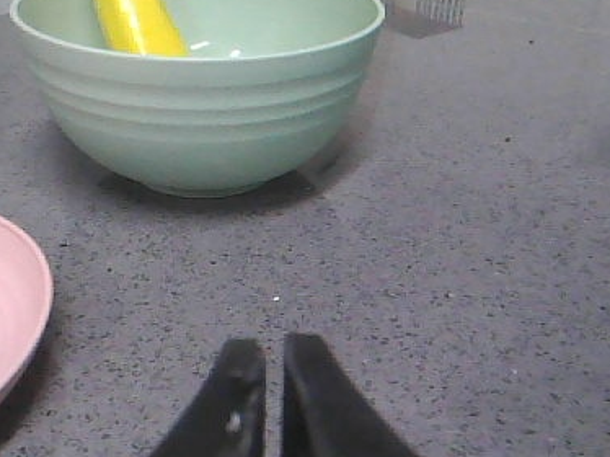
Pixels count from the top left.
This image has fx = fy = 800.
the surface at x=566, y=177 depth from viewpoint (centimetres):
48.6
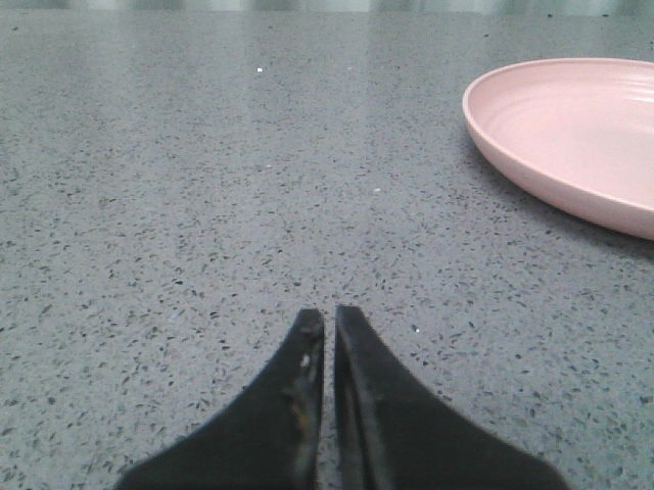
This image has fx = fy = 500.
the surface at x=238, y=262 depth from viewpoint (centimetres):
21.0
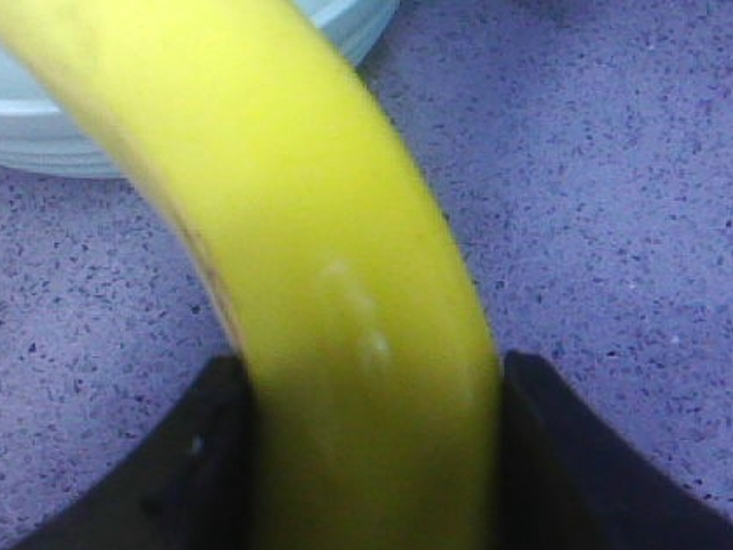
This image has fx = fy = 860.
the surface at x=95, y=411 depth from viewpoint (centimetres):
25.2
